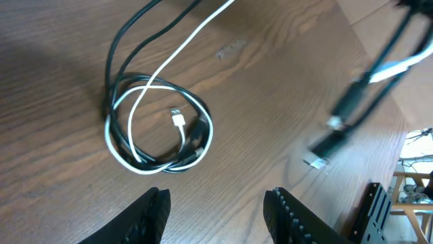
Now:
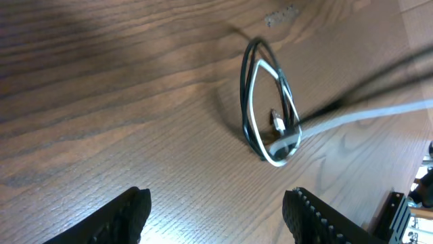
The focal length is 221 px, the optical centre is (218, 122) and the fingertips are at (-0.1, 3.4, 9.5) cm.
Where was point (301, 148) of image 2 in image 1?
[263, 152]
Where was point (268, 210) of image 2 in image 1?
[238, 206]
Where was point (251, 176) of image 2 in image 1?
[217, 178]
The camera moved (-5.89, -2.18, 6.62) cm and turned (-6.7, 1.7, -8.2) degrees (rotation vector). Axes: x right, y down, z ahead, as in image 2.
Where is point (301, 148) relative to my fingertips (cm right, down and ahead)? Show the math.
Same point in image 1: (263, 152)
Lens distortion: small
Corrected for the turn = (263, 152) rotated by (6.7, -1.7, 8.2) degrees = (253, 132)
Disparity in x = 253 − 301 = -48 px
Pixels from centre = 253 − 218 = 35 px
Depth = (focal length × move right − pixels from centre × move ahead) ÷ disparity = (221 × (-5.89) − 35 × 6.62) ÷ (-48) = (-1301.69 − 231.7) ÷ (-48) = -1533.39 ÷ (-48) = 31.9 cm
Right of the camera = (x − centre x) × depth ÷ focal length = (301 − 218) × 31.9 ÷ 221 = 12.0 cm
Down from the camera = (y − centre y) × depth ÷ focal length = (148 − 122) × 31.9 ÷ 221 = 3.8 cm
From the fingertips = (right, down, depth) − fingertips = (12.0, 3.8, 31.9) − (-0.1, 3.4, 9.5) = (12.1, 0.4, 22.4) cm
Between the fingers? no
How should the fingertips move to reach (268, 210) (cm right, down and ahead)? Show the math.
Same point in image 1: (238, 206)
Lens distortion: small
Corrected for the turn = (238, 206) rotated by (6.7, -1.7, 8.2) degrees = (221, 179)
Disparity in x = 221 − 268 = -47 px
Pixels from centre = 221 − 218 = 3 px
Depth = (focal length × move right − pixels from centre × move ahead) ÷ disparity = (221 × (-5.89) − 3 × 6.62) ÷ (-47) = (-1301.69 − 19.86) ÷ (-47) = -1321.55 ÷ (-47) = 28.1 cm
Right of the camera ≈ 6.5 cm
Down from the camera ≈ 11.3 cm
From the fingertips = (right, down, depth) − fingertips = (6.5, 11.3, 28.1) − (-0.1, 3.4, 9.5) = (6.6, 7.9, 18.6) cm
Between the fingers? no
